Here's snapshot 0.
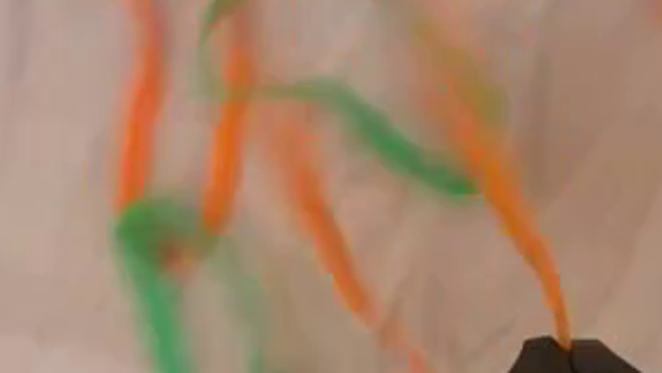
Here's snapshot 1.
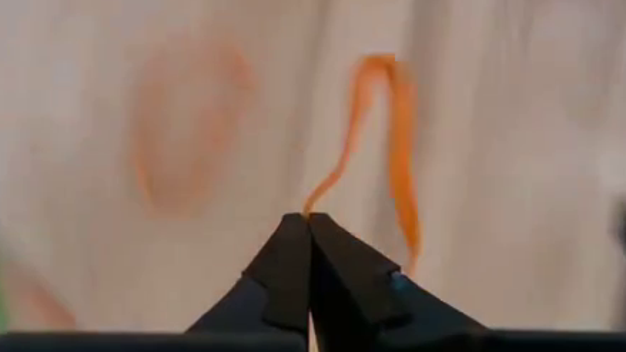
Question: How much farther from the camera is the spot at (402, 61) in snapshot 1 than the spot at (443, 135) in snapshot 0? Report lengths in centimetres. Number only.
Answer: 6.2

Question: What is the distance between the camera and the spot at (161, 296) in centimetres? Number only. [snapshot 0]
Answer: 18.7

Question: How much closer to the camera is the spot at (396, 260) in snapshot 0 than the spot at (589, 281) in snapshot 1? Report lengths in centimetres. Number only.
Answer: 11.5

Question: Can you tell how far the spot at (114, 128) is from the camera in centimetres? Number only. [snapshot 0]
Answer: 18.2

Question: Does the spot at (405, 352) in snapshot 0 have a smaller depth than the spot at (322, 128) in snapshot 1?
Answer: yes

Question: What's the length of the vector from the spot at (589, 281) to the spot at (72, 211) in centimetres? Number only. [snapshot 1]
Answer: 28.6

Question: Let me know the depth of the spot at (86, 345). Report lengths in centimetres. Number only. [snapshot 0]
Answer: 19.4

